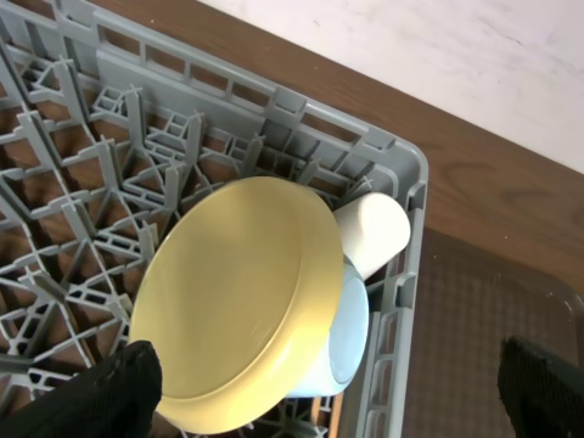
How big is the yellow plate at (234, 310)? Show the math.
Physical size: about 16.5 cm
Edges: (162, 412), (312, 192)
Apparent size = sqrt((312 - 162)^2 + (412 - 192)^2) = 266 px
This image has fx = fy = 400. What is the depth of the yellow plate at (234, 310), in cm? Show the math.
Distance = focal length * physical size / apparent size = 400 * 16.5 / 266 = 24.8 cm
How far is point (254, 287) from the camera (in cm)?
24.3
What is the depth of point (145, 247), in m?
0.311
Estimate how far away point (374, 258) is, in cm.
34.7
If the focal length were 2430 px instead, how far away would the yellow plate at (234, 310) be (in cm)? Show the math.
Distance = focal length * physical size / apparent size = 2430 * 16.5 / 266 = 150.7 cm
